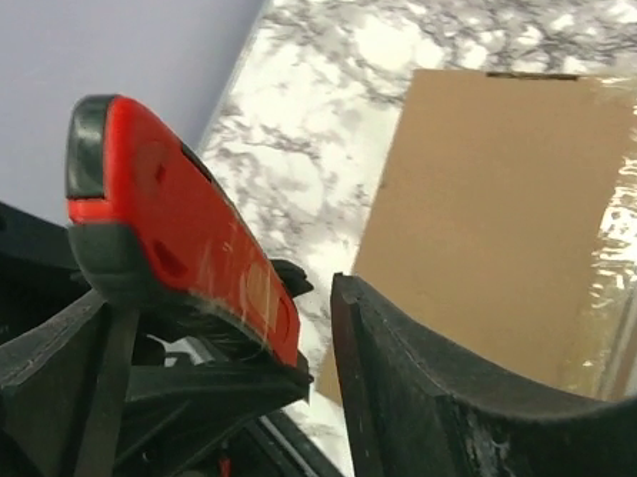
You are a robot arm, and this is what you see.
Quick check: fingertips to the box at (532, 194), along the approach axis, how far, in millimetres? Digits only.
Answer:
152
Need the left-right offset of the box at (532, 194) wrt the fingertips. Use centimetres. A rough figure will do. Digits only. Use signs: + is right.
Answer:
18
